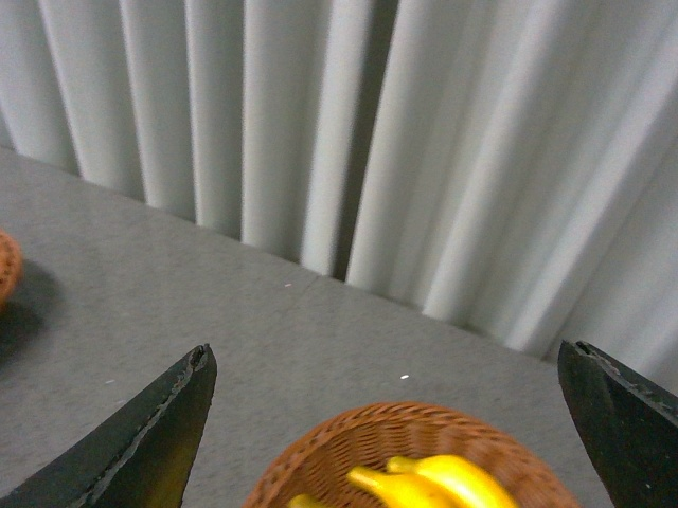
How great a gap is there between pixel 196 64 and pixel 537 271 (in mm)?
485

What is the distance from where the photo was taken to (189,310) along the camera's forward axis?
502 mm

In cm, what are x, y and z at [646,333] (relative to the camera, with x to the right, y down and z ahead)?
(35.3, 8.6, 48.1)

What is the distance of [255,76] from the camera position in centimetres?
49.5

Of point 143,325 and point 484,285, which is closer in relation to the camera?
point 143,325

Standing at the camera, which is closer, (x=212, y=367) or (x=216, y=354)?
(x=212, y=367)

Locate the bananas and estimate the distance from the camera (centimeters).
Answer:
(429, 484), 33.1 centimeters

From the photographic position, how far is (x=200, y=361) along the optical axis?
9.2 cm

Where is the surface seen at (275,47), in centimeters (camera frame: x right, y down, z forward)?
(-7.3, -24.3, 48.0)

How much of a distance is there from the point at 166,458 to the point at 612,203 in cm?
46.2

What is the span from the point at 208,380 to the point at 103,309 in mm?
457

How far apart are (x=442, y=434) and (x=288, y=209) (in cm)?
38.1

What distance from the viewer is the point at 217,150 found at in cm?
58.9

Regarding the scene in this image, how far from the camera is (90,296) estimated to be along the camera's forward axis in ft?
1.627

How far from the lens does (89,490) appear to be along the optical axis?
60 millimetres

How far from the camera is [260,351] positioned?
1.535ft

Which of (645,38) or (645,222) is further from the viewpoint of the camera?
(645,222)

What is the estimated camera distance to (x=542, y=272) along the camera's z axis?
492 mm
